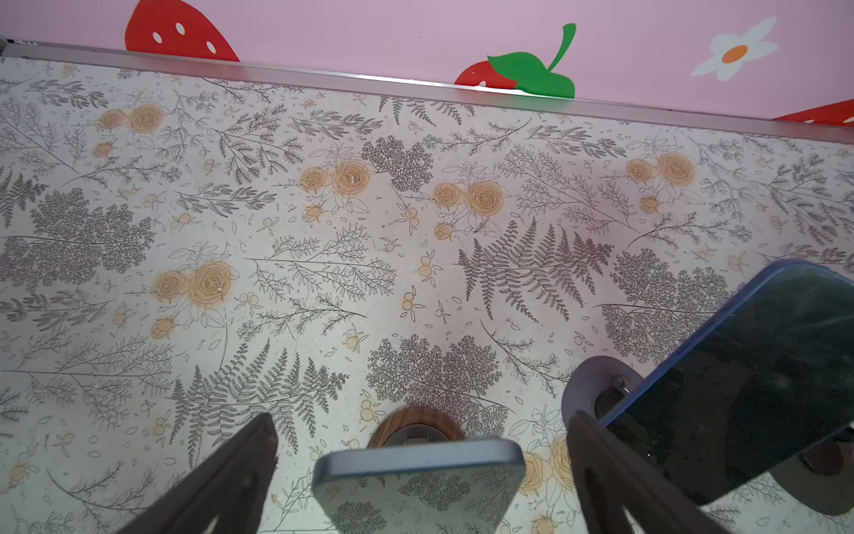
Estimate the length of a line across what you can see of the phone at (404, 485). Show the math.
Actual span ≈ 6.8 cm
Opposite edges: (312, 485), (518, 485)
Apparent span = 518 - 312 = 206 px
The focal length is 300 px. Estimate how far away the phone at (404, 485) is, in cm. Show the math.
Distance from the camera = focal length * actual span / apparent span = 300 * 6.8 / 206 = 9.9 cm
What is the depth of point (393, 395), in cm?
26.8
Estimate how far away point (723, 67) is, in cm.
32.2
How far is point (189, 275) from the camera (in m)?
0.301
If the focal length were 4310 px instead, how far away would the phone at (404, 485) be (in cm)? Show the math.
Distance from the camera = focal length * actual span / apparent span = 4310 * 6.8 / 206 = 142.3 cm
